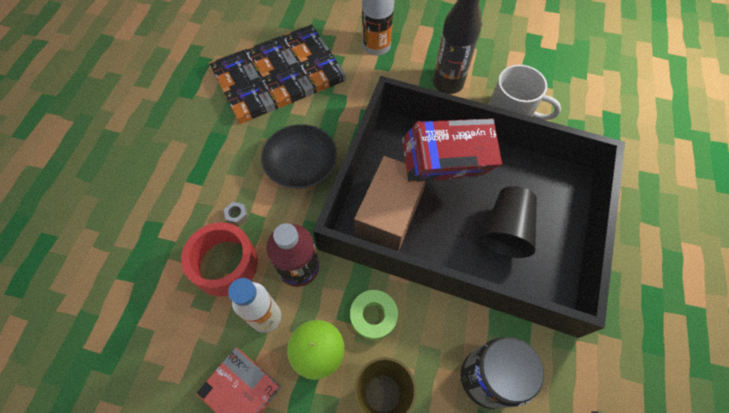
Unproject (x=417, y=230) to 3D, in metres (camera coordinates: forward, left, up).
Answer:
(0.697, -0.083, -0.037)

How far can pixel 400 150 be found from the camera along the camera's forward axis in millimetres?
763

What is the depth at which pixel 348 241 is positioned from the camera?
611mm

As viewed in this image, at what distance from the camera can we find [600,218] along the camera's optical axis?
65.7 centimetres

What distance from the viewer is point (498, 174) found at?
0.742 m

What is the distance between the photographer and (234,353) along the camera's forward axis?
59.3 cm

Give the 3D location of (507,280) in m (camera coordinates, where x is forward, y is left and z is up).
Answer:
(0.661, -0.214, -0.111)

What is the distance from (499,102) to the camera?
751 mm

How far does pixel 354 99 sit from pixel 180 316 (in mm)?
468

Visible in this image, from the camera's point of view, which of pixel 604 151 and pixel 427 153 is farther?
pixel 604 151

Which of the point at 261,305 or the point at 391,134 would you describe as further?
the point at 391,134

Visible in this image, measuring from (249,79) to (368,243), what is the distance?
1.347 feet

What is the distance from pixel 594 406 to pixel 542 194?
31.7cm

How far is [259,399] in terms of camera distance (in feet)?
1.865

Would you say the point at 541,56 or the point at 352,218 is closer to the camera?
the point at 352,218

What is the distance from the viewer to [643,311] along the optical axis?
64.5 centimetres

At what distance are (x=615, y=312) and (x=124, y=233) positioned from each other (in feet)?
2.476
